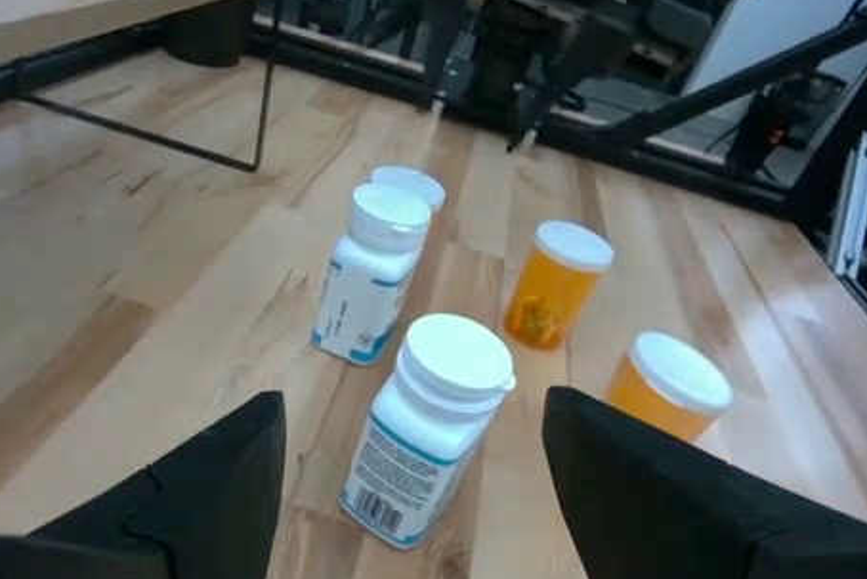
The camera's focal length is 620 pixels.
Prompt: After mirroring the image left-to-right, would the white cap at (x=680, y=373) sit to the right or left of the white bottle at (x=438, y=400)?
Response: Left.

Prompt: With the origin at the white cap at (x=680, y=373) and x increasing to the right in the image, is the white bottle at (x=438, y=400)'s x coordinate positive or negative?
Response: Negative.

